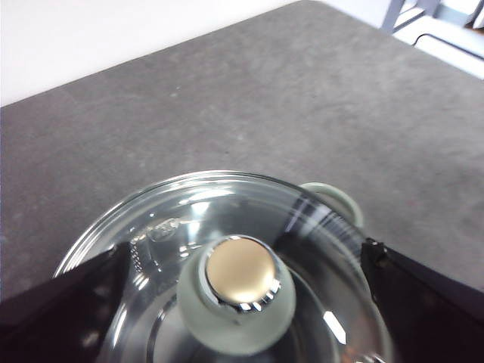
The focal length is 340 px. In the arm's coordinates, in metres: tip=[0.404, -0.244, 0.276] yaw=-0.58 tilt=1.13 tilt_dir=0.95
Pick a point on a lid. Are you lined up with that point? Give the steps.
Lid: at (246, 274)
Going straight down, the gripper lands at: (234, 340)
Error right in the picture ≈ 0.005 m
Error up in the picture ≈ 0.027 m
Picture right, in the arm's axes = (cos(yaw), sin(yaw)) = (cos(-0.58), sin(-0.58)) = (0.836, -0.548)
Picture up, in the arm's axes = (-sin(yaw), cos(yaw)) = (0.548, 0.836)
Move = error right * picture right + error up * picture up = 0.005 * (0.836, -0.548) + 0.027 * (0.548, 0.836) = (0.019, 0.020) m
Target = tip + move = (0.404, -0.244) + (0.019, 0.020) = (0.423, -0.224) m
Length of the move = sqrt(0.019^2 + 0.020^2) = 0.028 m
Lined up (within 0.02 m)? 0.028 >= 0.02, so no
